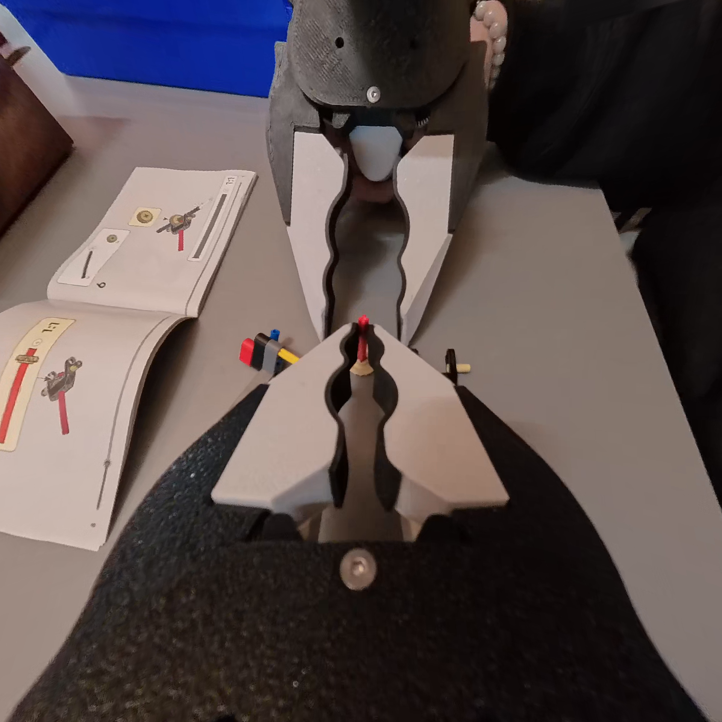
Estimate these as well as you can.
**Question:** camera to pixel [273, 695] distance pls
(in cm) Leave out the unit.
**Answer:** 4

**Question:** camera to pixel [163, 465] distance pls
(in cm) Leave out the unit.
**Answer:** 16

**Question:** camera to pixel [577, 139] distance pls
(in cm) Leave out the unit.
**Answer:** 20

